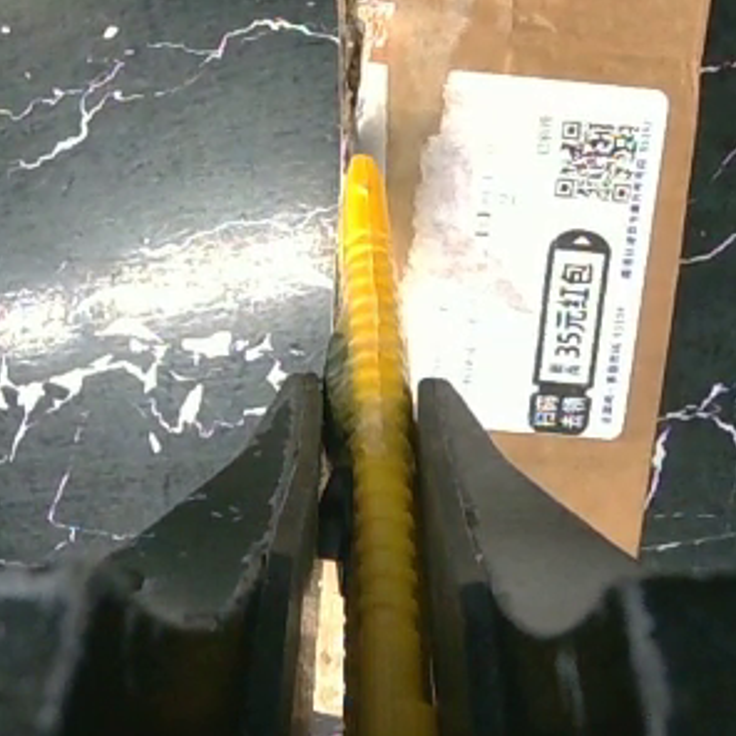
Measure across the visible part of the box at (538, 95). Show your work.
Physical size ≈ 7.1 cm
Opposite edges: (351, 74), (695, 114)
Size in pixels = √((695 - 351)² + (114 - 74)²) = 346 px
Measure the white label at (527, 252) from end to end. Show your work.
Physical size ≈ 7.4 cm
Opposite edges: (503, 428), (551, 80)
Size in pixels = √((551 - 503)² + (428 - 80)²) = 351 px
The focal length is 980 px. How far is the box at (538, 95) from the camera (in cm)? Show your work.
Depth = focal length × physical size / size in pixels = 980 × 7.1 / 346 = 20.1 cm
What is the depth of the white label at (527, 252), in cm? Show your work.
Depth = focal length × physical size / size in pixels = 980 × 7.4 / 351 = 20.7 cm
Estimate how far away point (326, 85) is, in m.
0.273
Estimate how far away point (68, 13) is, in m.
0.272
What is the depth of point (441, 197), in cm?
20.2
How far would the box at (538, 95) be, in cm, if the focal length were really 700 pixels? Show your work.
Depth = focal length × physical size / size in pixels = 700 × 7.1 / 346 = 14.4 cm
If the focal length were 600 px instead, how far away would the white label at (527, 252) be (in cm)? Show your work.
Depth = focal length × physical size / size in pixels = 600 × 7.4 / 351 = 12.6 cm
